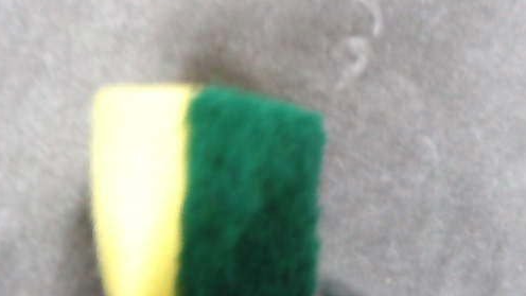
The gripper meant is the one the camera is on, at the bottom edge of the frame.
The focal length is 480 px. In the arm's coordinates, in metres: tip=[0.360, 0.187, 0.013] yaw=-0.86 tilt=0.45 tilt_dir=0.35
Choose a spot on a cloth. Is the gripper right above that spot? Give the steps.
Cloth: pixel (205, 258)
Where the gripper would land: (234, 286)
Offset right in the image ≈ -0.013 m
Offset up in the image ≈ 0.011 m
Image right, in the arm's axes = (cos(yaw), sin(yaw)) = (cos(-0.86), sin(-0.86)) = (0.652, -0.758)
Image up, in the arm's axes = (-sin(yaw), cos(yaw)) = (0.758, 0.652)
Move = offset right * image right + offset up * image up = -0.013 * (0.652, -0.758) + 0.011 * (0.758, 0.652) = (0.000, 0.017) m
New position = tip + move = (0.360, 0.187) + (0.000, 0.017) = (0.360, 0.204) m
Distance to move = sqrt(0.000^2 + 0.017^2) = 0.017 m
Lined up (within 0.02 m)? 0.017 < 0.02, so yes
